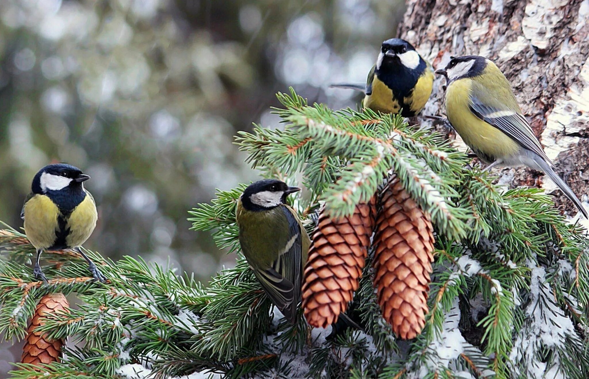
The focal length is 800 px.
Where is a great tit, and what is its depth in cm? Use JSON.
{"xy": [273, 242], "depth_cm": 66.0}
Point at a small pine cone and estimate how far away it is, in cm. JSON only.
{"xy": [402, 261], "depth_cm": 48.6}
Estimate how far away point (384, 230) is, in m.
0.500
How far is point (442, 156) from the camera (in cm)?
50.4
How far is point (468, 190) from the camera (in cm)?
52.0
